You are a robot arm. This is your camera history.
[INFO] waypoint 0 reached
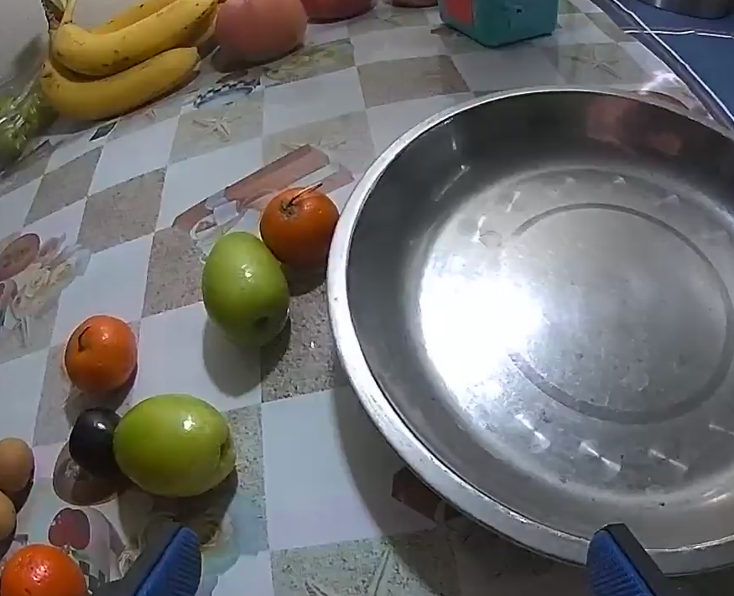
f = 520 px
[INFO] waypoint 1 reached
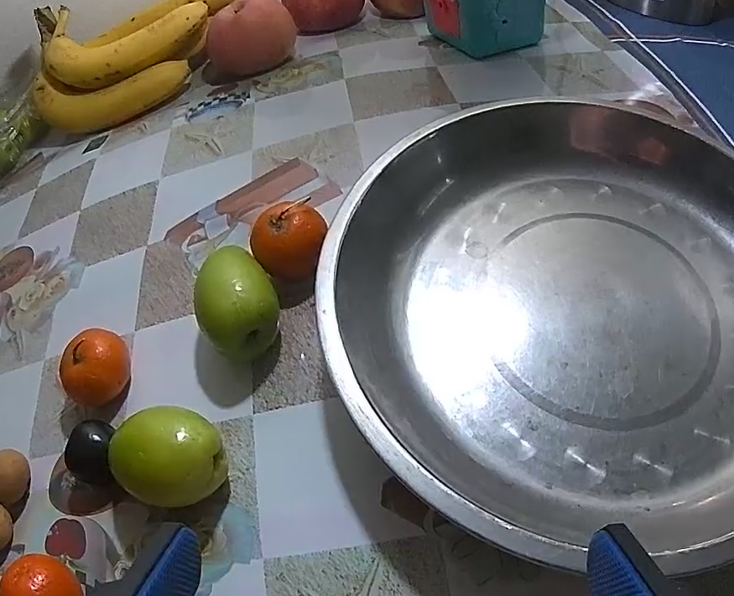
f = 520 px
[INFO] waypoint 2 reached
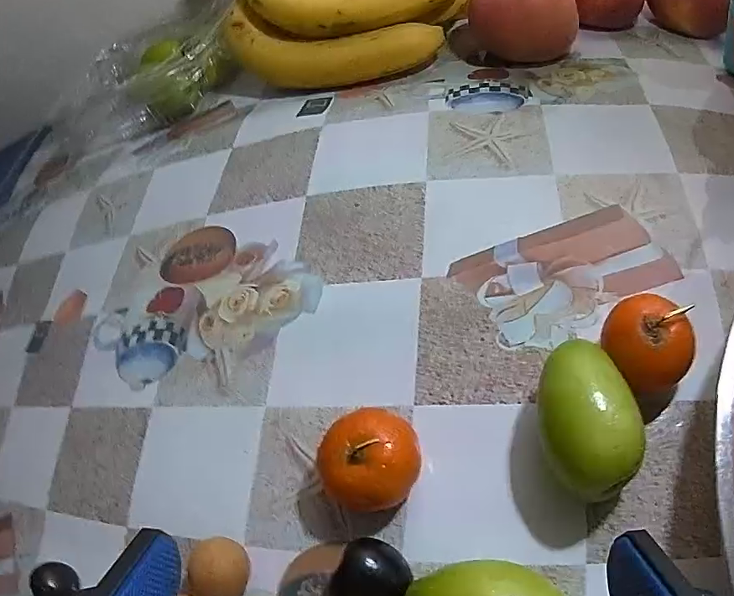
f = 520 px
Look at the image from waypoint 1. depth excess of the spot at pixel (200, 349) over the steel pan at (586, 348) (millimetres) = 35
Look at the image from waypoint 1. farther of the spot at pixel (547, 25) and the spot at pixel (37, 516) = spot at pixel (547, 25)
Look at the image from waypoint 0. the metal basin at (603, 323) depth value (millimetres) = 196
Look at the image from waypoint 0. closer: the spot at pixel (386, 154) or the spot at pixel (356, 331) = spot at pixel (356, 331)
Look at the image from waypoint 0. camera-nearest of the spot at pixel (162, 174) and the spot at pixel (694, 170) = spot at pixel (694, 170)
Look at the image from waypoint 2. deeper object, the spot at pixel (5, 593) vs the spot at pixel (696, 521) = spot at pixel (5, 593)
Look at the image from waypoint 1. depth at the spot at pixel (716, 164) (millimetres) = 215
